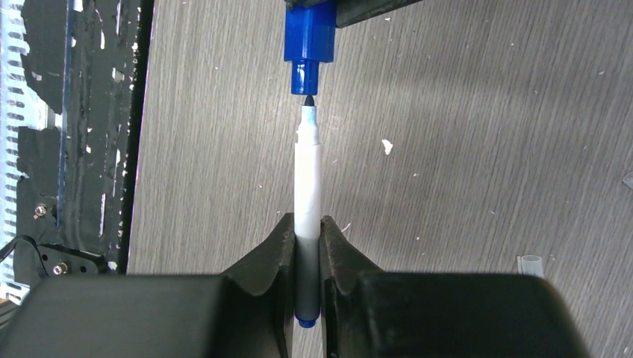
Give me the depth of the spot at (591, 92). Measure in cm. 19.4 cm
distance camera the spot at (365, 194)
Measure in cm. 22.9 cm
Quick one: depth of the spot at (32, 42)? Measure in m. 0.262 m
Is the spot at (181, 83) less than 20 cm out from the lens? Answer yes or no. No
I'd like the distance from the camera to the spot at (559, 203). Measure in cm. 20.5 cm
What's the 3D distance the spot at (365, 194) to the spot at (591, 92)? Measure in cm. 15.0 cm
